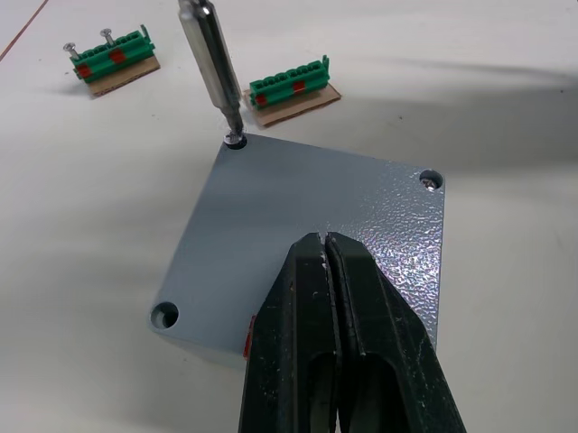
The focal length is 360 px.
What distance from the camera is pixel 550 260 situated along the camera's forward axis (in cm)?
16.7

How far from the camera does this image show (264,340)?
0.06 meters

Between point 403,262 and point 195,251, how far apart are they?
60mm

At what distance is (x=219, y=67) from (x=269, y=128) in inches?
4.61

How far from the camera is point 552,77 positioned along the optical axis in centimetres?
22.9

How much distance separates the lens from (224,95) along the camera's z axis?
3.87 inches

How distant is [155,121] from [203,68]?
13.8 cm

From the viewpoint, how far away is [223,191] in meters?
0.11

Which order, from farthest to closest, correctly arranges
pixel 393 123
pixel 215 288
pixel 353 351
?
pixel 393 123 > pixel 215 288 > pixel 353 351

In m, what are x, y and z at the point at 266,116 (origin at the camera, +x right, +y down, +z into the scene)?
(-0.013, -0.056, 0.204)

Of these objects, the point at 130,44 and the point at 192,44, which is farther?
the point at 130,44

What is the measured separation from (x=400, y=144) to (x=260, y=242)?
5.09 inches

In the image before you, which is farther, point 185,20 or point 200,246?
point 200,246

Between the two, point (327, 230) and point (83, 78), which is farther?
point (83, 78)

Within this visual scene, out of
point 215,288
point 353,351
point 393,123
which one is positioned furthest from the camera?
point 393,123

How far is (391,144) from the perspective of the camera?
0.20 metres

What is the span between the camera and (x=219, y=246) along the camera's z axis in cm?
10.4

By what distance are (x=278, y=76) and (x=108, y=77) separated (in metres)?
0.11

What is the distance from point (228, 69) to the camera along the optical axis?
91 mm

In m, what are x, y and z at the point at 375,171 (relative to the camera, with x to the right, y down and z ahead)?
(0.028, -0.014, 0.116)

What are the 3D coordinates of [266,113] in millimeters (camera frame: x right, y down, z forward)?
(-13, -59, 205)

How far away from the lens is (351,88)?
0.22 meters

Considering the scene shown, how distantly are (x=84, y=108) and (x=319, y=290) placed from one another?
21.4 centimetres
